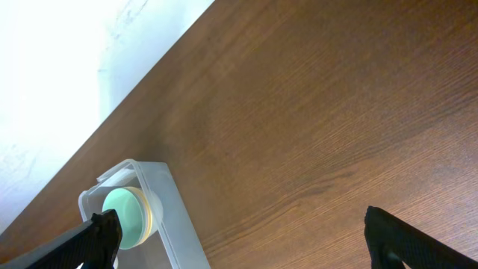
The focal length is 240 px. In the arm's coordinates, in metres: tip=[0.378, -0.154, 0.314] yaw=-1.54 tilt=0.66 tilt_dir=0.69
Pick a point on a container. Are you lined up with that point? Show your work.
Container: pixel (172, 249)
Going straight down, the gripper lands at: (324, 170)
Gap right in the picture ≈ -0.239 m
Gap up in the picture ≈ -0.140 m
Picture right, in the arm's axes = (cos(yaw), sin(yaw)) = (cos(-1.54), sin(-1.54)) = (0.031, -1.000)
Picture up, in the arm's axes = (-sin(yaw), cos(yaw)) = (1.000, 0.031)
Move = gap right * picture right + gap up * picture up = -0.239 * (0.031, -1.000) + (-0.140) * (1.000, 0.031) = (-0.147, 0.235) m
Goal = tip + move = (0.378, -0.154) + (-0.147, 0.235) = (0.231, 0.081) m
Length of the move = sqrt((-0.147)^2 + 0.235^2) = 0.277 m
Lined up (within 0.02 m)? 0.277 >= 0.02, so no
